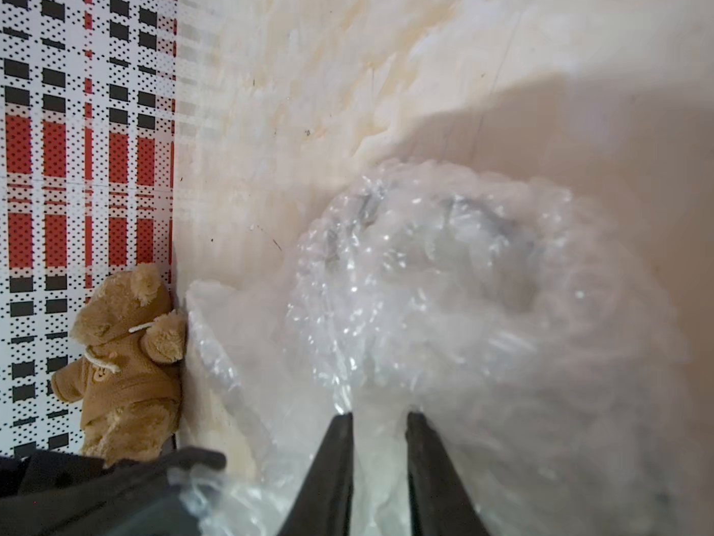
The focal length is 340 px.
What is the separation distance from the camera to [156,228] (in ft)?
1.895

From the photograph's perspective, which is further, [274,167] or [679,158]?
[274,167]

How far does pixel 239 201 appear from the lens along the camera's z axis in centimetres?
29.4

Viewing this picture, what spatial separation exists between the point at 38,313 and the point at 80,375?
0.351ft

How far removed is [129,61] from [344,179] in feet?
1.782

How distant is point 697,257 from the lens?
6.6 cm

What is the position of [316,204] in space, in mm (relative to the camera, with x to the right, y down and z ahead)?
(-22, -34, 191)

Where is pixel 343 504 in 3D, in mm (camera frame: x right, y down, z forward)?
(-3, 50, 80)

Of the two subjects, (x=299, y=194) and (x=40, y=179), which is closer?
(x=299, y=194)

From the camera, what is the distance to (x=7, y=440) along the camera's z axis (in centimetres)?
51.8

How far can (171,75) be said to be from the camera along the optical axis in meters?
0.549

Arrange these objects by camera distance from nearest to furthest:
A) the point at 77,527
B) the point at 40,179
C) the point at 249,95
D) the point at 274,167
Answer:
the point at 77,527 → the point at 274,167 → the point at 249,95 → the point at 40,179

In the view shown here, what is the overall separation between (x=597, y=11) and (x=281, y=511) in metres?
0.171

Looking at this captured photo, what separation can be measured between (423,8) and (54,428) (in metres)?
0.709

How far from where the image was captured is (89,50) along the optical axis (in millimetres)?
491

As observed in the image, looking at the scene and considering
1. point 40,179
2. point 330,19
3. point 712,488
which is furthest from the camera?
point 40,179

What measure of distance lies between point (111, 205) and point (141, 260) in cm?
9.0

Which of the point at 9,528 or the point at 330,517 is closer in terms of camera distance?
the point at 330,517

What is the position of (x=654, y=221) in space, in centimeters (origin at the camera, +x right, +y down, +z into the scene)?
(6.6, -1.0, 7.2)

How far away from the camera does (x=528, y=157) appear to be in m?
0.094

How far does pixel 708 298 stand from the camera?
0.065m

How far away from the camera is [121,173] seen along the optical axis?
0.538m

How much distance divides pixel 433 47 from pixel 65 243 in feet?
1.965
